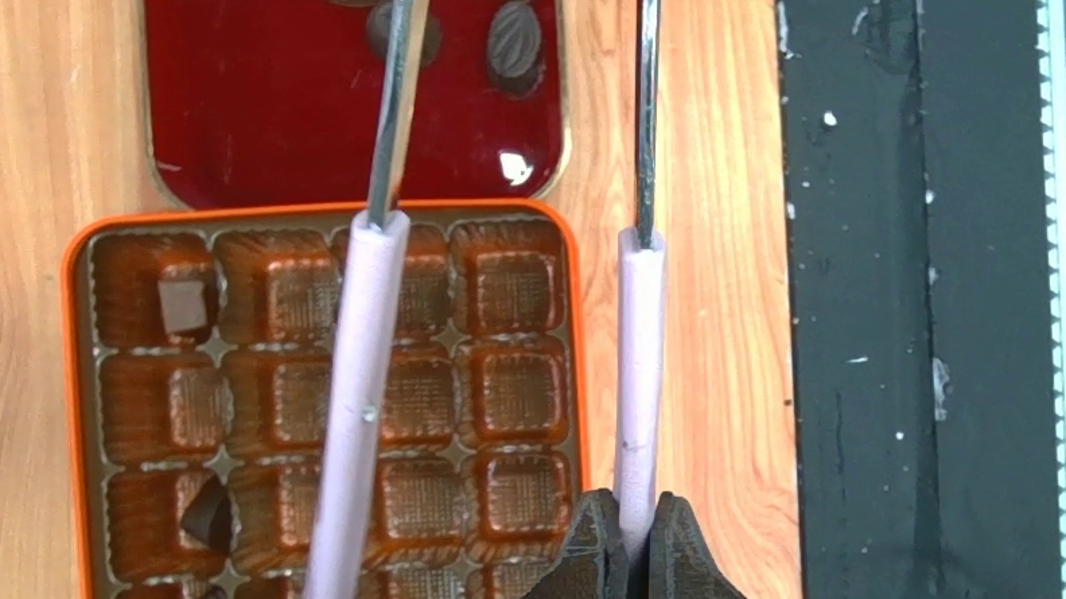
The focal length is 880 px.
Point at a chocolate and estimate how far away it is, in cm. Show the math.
Pixel: (513, 45)
Edges: (514, 0), (514, 94)
Apparent span = 94 - 0 = 94 px
Actual span ≈ 3.7 cm
Distance = focal length * actual span / apparent span = 880 * 3.7 / 94 = 34.6 cm
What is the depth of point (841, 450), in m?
0.39
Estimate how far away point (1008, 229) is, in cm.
38.5
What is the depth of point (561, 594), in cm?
9.8
